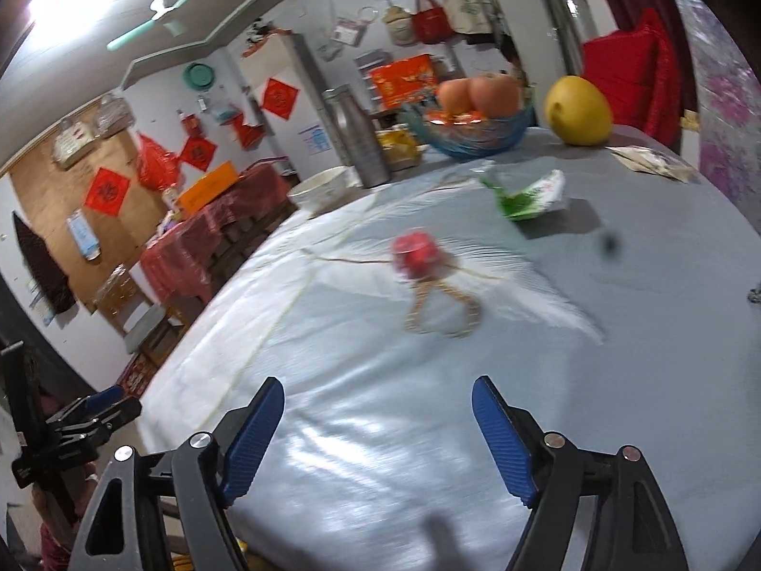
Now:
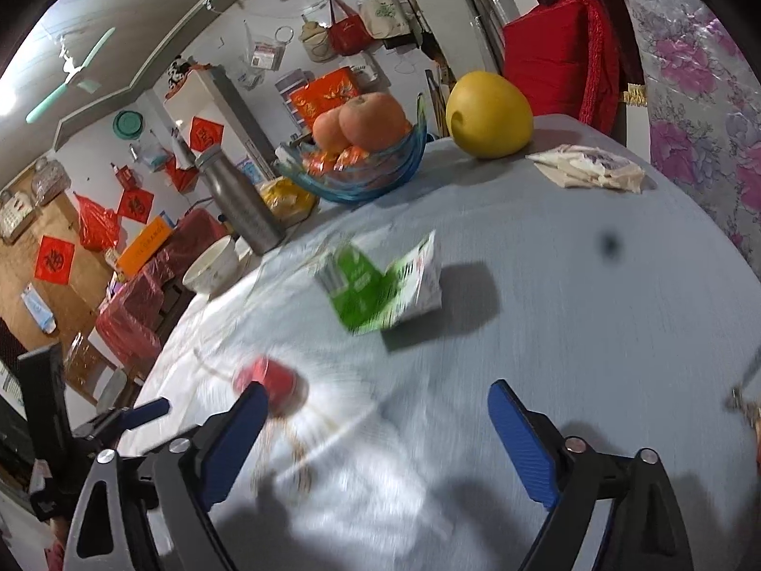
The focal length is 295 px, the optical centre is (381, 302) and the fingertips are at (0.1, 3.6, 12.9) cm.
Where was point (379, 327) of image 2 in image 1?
[531, 212]
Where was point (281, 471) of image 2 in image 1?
[441, 312]
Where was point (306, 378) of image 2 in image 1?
[455, 254]
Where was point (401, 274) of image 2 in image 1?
[530, 194]
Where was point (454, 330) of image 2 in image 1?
[573, 231]
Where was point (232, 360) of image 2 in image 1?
[359, 250]
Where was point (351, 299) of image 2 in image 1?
[504, 200]
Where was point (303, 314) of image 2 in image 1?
[439, 219]
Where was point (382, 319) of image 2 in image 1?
[530, 209]
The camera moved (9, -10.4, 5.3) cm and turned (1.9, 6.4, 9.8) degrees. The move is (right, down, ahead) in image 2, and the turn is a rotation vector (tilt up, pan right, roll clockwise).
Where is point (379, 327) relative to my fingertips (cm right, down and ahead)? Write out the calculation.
Same point in image 1: (531, 212)
Lens distortion: too large to triangulate
Depth ~ 18.5 cm
Right of the camera = (x - centre x) * depth / focal length = (379 - 381) * 18.5 / 295 = -0.1 cm
Down from the camera = (y - centre y) * depth / focal length = (327 - 302) * 18.5 / 295 = 1.6 cm
Offset = (right, down, depth) - fingertips = (-0.1, 1.6, 18.5) - (0.1, 3.6, 12.9) = (-0.2, -2.0, 5.6) cm
If I closed now, would that point be between the fingertips? no
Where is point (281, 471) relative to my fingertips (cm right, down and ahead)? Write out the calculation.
Same point in image 1: (441, 312)
Lens distortion: too large to triangulate
Depth ~ 16.7 cm
Right of the camera ~ -6.8 cm
Down from the camera ~ 11.4 cm
Offset = (right, down, depth) - fingertips = (-6.8, 11.4, 16.7) - (0.1, 3.6, 12.9) = (-6.9, 7.8, 3.8) cm
If I closed now, would that point be between the fingertips? no
